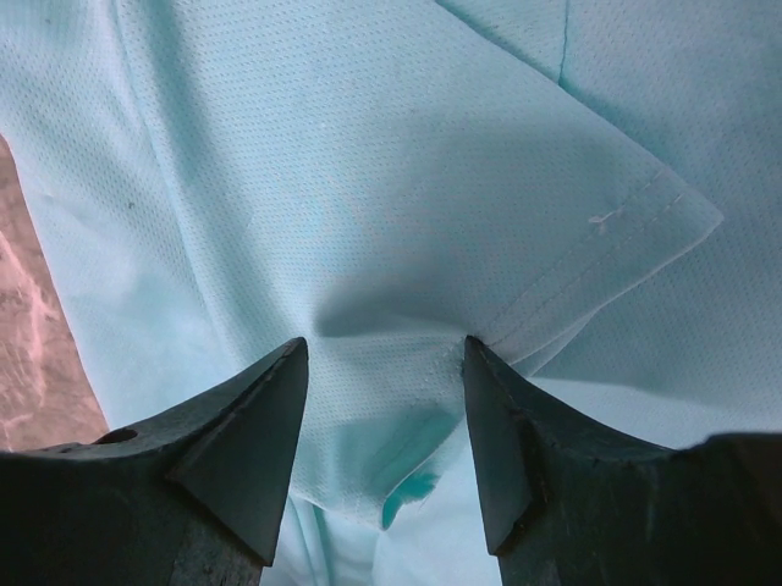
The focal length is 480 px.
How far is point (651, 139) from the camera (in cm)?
11.3
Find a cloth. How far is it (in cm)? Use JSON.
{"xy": [373, 180], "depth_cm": 12.7}
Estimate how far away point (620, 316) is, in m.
0.13
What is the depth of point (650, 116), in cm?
11.1
